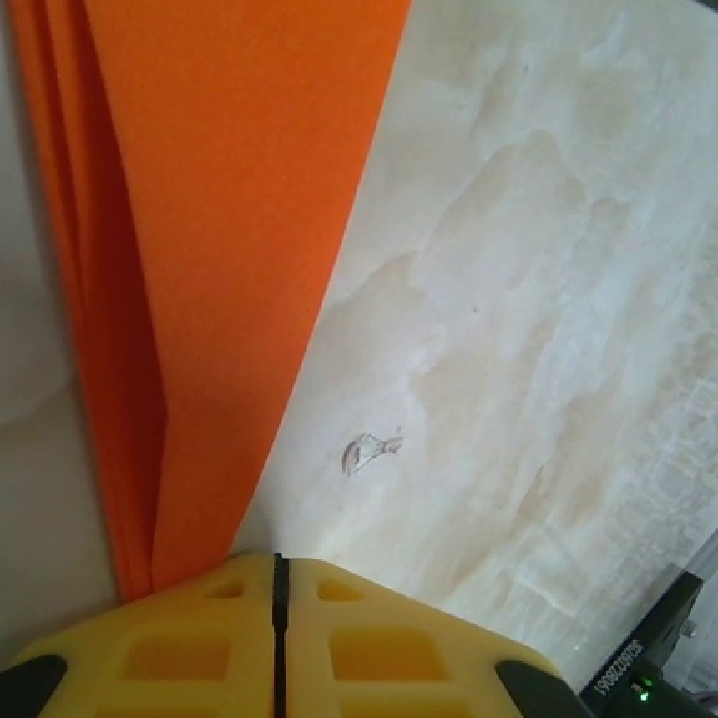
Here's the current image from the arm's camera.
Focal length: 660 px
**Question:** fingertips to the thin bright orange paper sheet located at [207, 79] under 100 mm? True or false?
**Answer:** True

